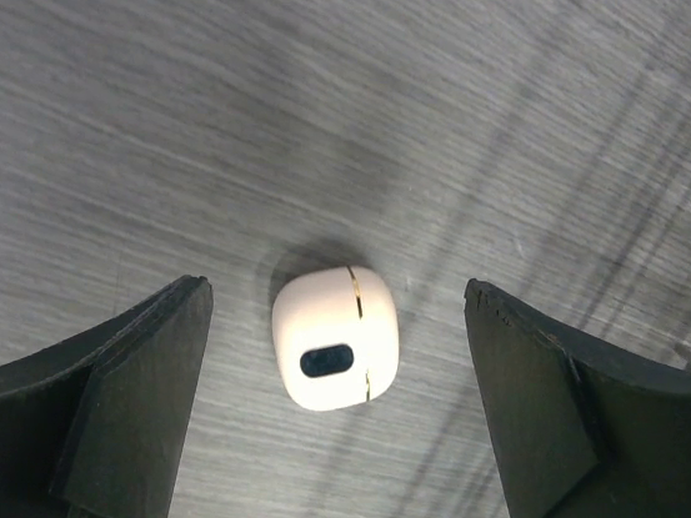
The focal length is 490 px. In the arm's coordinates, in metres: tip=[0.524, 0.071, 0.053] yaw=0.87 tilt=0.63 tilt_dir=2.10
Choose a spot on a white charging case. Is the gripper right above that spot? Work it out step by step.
White charging case: at (326, 311)
Spot straight below the gripper: (316, 250)
Offset right in the image ≈ -0.001 m
Offset up in the image ≈ -0.014 m
Image right, in the arm's axes = (cos(yaw), sin(yaw)) = (cos(0.87), sin(0.87)) = (0.645, 0.764)
Image up, in the arm's axes = (-sin(yaw), cos(yaw)) = (-0.764, 0.645)
Move = offset right × image right + offset up × image up = -0.001 × (0.645, 0.764) + (-0.014) × (-0.764, 0.645) = (0.010, -0.010) m
Goal = tip + move = (0.524, 0.071) + (0.010, -0.010) = (0.534, 0.061) m
Length of the move = √(0.010² + (-0.010)²) = 0.014 m
Lined up (within 0.02 m)? 0.014 < 0.02, so yes
